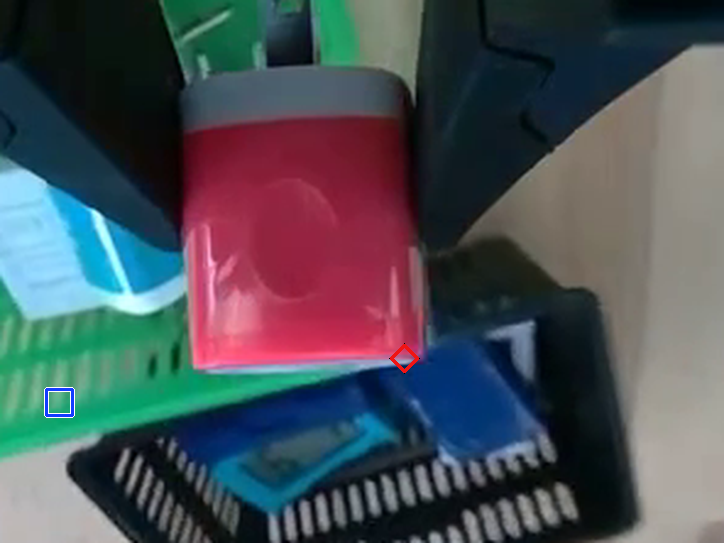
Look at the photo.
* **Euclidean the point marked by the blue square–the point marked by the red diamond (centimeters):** 15.4
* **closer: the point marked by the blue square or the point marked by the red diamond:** point marked by the red diamond
